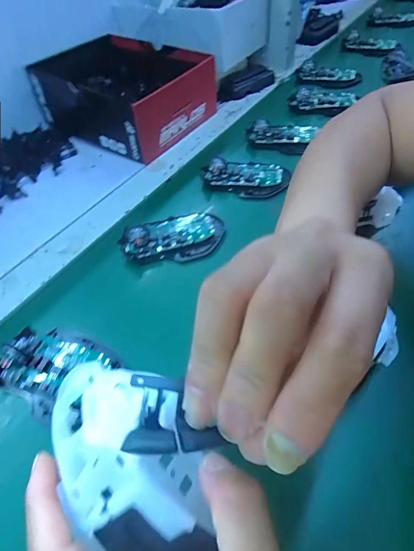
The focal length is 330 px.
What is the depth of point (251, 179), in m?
0.427
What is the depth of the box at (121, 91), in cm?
57.0
